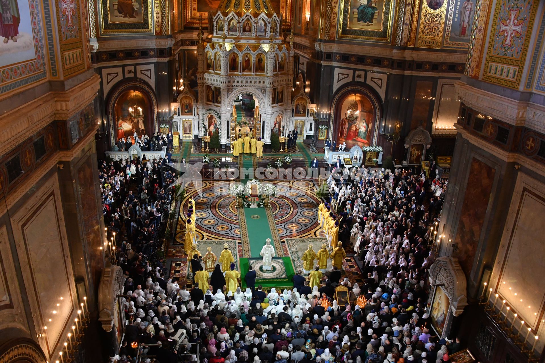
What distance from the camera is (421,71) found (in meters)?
24.1

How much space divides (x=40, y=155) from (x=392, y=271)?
34.3 feet

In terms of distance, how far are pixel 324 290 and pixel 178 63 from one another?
2523 cm

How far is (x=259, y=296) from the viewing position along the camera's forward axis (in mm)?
12906

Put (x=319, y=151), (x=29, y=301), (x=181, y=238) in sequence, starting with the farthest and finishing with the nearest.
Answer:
(x=319, y=151) > (x=181, y=238) > (x=29, y=301)

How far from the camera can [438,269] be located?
11.8 metres

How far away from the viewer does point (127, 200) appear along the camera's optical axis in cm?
1788

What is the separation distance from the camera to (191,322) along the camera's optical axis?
11.5 meters

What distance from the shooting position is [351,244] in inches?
687

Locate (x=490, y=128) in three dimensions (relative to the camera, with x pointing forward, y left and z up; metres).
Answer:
(10.41, -4.93, 1.21)

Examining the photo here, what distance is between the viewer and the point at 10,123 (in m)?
6.52

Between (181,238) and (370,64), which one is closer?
(181,238)

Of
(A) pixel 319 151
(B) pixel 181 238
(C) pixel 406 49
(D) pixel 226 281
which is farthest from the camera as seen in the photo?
(A) pixel 319 151

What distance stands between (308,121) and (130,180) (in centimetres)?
1248

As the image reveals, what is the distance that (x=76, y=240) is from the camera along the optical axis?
9383 millimetres

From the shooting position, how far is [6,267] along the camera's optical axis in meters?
6.79

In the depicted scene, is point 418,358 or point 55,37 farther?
point 418,358

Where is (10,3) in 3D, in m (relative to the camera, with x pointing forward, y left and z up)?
(6.98, 3.99, 2.71)

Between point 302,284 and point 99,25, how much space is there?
57.2ft

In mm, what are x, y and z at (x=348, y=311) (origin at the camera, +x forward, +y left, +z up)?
(12219, -2013, -3472)

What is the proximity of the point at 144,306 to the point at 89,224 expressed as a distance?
10.3ft

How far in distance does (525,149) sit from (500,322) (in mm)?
3864

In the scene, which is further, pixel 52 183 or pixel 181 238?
pixel 181 238
